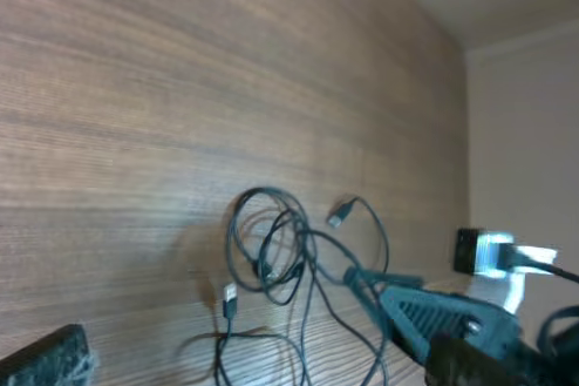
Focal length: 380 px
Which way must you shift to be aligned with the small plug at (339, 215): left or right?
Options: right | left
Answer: right
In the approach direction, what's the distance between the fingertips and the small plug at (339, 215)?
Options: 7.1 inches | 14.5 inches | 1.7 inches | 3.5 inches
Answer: 14.5 inches
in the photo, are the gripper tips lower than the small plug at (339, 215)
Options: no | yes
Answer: yes
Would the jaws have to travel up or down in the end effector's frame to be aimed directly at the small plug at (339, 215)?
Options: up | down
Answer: down
